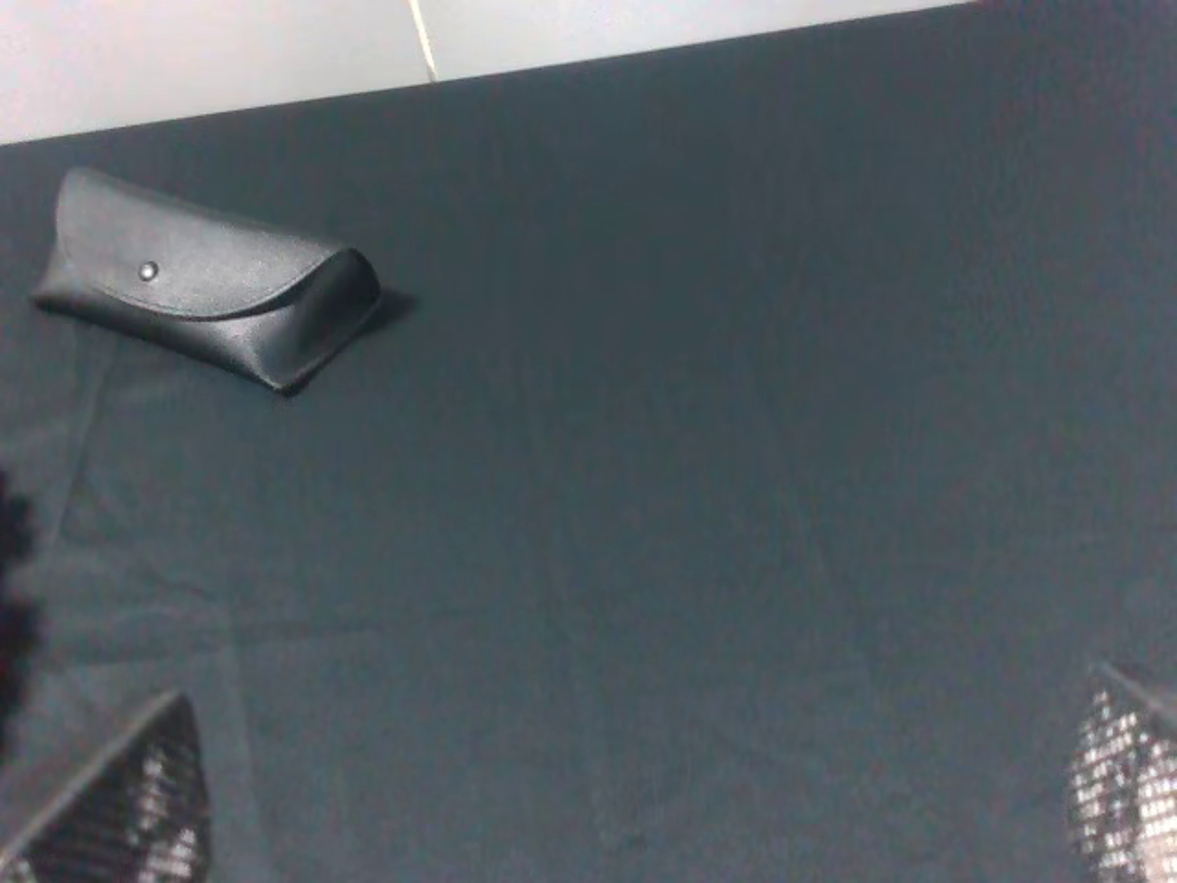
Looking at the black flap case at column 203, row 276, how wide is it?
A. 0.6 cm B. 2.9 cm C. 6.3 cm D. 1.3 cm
C

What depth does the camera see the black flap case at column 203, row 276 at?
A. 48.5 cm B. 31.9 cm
A

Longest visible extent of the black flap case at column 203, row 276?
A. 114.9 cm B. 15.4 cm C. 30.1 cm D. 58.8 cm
B

